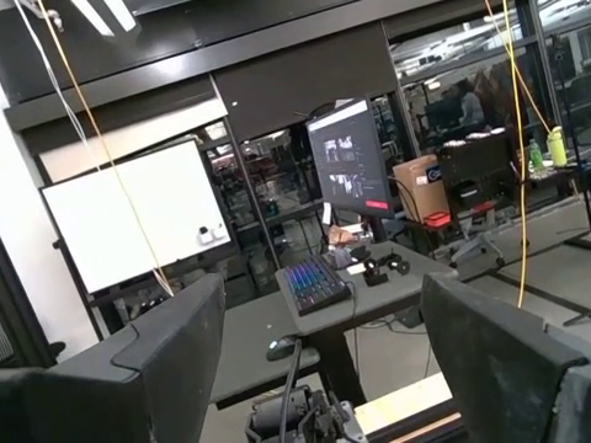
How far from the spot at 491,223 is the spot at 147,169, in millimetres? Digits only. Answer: 3116
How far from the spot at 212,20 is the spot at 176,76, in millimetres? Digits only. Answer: 584
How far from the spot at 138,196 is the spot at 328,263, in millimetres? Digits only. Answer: 2266
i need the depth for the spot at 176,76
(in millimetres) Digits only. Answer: 3426
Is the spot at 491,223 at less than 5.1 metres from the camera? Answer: yes
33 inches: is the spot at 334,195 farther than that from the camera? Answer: yes
